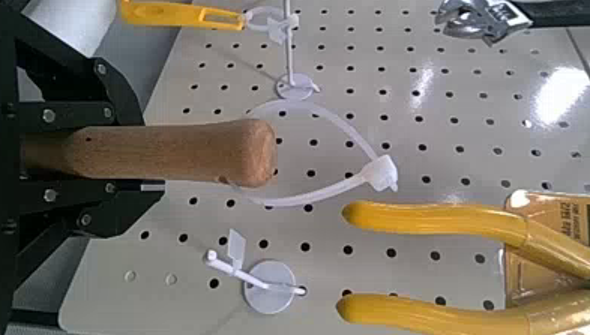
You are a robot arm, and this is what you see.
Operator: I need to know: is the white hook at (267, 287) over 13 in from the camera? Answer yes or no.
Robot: no
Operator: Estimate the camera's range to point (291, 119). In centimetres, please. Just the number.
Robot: 27.9
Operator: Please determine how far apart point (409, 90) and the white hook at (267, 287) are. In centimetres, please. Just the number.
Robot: 20.5
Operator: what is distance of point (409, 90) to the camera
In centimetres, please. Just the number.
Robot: 28.9
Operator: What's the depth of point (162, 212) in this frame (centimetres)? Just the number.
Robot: 24.2
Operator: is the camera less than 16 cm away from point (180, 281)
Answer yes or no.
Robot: no
